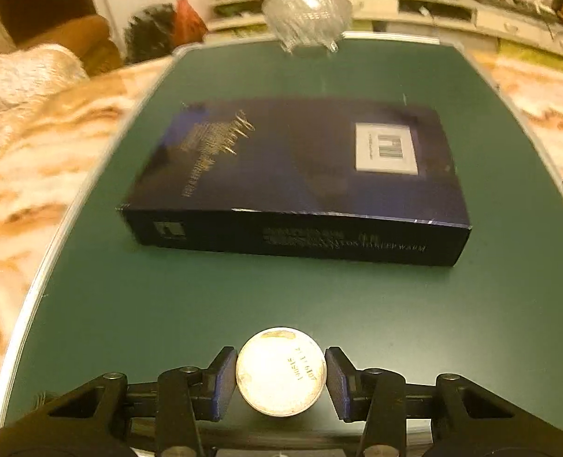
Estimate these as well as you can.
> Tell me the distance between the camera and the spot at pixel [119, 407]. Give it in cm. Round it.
7 centimeters.
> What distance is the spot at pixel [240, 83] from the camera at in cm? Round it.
48 centimeters.
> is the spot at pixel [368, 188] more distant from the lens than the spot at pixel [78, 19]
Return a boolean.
False
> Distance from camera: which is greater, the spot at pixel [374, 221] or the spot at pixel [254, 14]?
The spot at pixel [254, 14].
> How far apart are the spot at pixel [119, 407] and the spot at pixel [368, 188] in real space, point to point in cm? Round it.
21 centimeters.
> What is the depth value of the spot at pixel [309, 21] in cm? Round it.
48 centimeters.
